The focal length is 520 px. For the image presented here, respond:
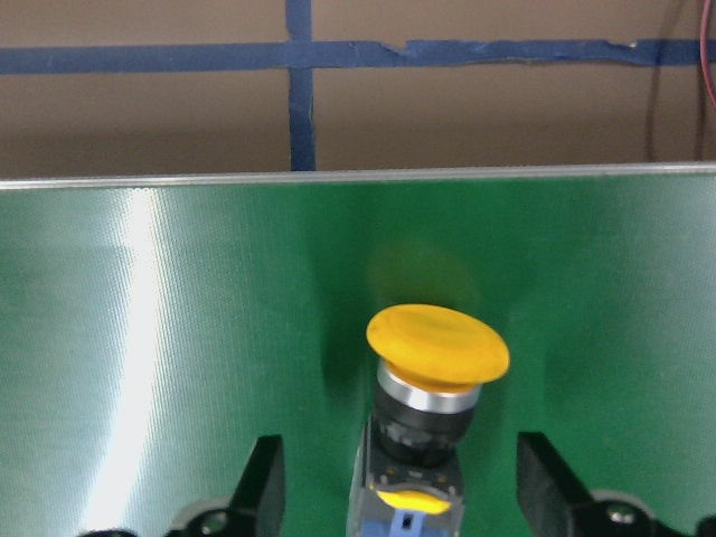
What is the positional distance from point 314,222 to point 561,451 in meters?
0.11

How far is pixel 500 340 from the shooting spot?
0.15 m

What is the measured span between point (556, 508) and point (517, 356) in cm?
5.3

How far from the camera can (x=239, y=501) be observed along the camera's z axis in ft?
0.38

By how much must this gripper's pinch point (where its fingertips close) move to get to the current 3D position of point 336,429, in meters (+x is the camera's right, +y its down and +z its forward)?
(-0.020, -0.005, 0.012)

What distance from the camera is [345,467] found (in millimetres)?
175

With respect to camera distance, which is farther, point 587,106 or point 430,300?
point 587,106

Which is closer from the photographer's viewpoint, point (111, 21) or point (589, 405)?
point (589, 405)

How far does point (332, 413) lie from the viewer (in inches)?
6.72

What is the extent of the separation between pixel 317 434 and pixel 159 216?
0.09m

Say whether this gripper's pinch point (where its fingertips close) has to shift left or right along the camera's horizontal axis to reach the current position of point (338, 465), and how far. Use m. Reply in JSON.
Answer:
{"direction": "left", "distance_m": 0.020}

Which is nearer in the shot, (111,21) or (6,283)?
(6,283)

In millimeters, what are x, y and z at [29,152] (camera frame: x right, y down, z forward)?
(-139, -47, 214)

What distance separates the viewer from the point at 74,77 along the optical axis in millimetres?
206

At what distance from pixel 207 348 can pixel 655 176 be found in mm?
145

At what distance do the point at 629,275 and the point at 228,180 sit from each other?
0.407 feet

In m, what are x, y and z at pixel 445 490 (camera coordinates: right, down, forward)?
(0.023, 0.063, 0.145)

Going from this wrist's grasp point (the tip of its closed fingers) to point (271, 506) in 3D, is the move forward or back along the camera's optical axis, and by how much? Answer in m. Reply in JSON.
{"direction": "back", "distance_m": 0.032}

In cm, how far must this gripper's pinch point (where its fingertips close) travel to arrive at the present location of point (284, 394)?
4.2

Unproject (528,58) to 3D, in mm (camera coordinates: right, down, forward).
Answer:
(64, -81, 203)

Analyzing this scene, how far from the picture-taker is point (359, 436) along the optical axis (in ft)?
0.56

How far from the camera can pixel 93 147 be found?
0.699 feet

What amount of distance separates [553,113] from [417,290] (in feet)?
0.34

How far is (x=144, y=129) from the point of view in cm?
21.1

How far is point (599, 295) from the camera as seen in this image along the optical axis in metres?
0.16
